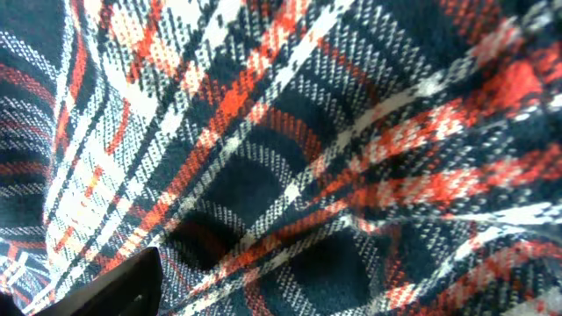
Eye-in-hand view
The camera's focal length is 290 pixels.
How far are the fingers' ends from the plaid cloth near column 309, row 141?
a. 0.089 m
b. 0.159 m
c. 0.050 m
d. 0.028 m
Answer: c. 0.050 m
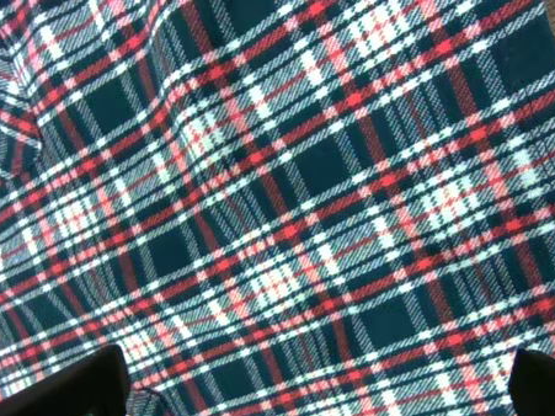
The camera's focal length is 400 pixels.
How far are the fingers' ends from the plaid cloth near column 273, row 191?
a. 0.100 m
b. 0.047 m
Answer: a. 0.100 m
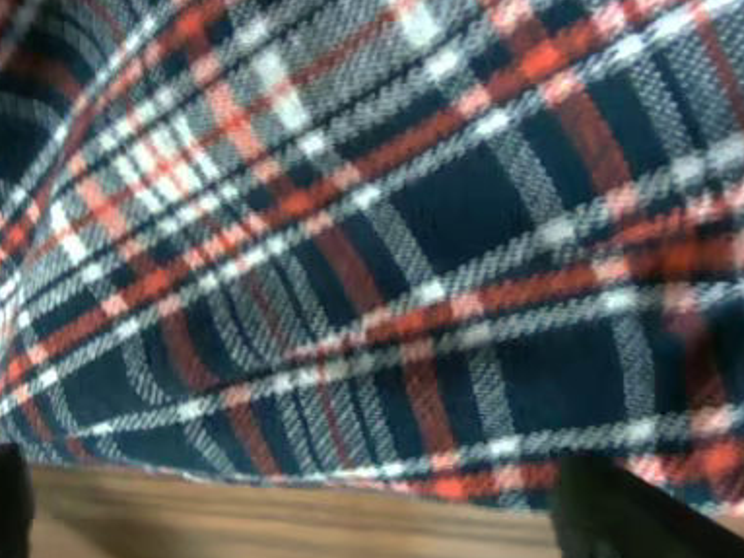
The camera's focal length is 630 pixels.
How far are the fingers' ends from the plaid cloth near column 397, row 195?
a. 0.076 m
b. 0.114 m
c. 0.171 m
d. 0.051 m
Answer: d. 0.051 m
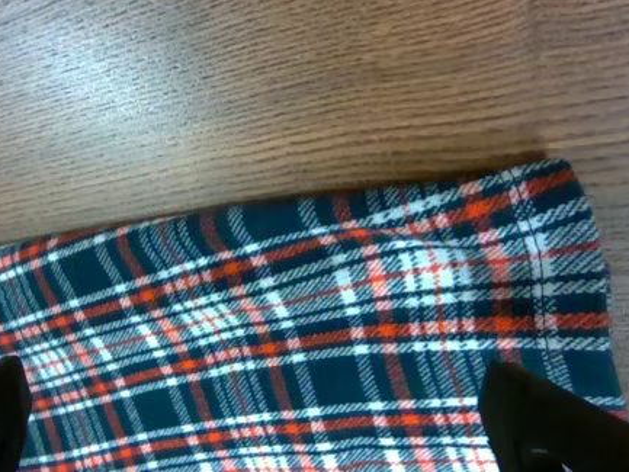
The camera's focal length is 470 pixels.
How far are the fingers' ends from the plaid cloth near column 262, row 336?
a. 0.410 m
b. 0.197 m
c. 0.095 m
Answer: c. 0.095 m
